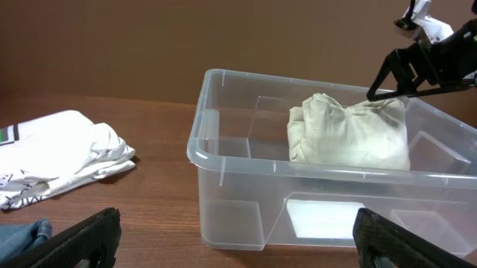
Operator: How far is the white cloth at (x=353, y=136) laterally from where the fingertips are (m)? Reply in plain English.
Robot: Seen from the wrist camera, the white cloth at (x=353, y=136) is offset from the fingertips by 0.178 m right.
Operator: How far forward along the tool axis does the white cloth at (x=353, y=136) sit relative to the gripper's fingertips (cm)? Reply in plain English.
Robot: The forward offset of the white cloth at (x=353, y=136) from the gripper's fingertips along the approach axis is 26.6 cm.
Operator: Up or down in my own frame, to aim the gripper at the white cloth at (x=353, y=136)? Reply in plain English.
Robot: In the gripper's frame, pointing straight at the white cloth at (x=353, y=136) requires the gripper to move down.
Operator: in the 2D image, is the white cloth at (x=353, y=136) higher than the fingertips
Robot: Yes.
